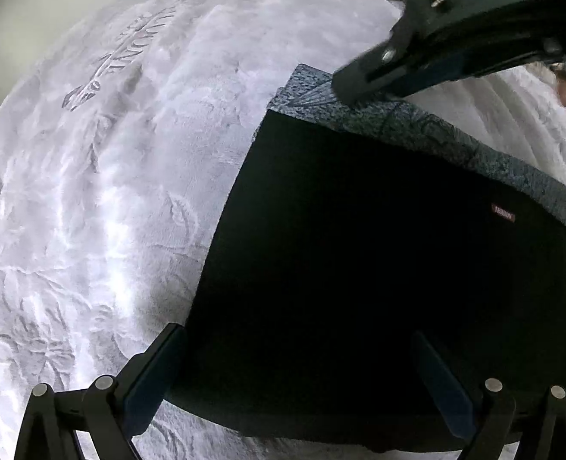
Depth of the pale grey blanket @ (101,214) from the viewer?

0.134 meters.

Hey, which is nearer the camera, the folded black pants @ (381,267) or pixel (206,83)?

The folded black pants @ (381,267).

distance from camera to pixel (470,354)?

0.097 meters.

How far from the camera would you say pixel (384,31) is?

0.190 meters.

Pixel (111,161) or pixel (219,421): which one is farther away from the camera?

Pixel (111,161).

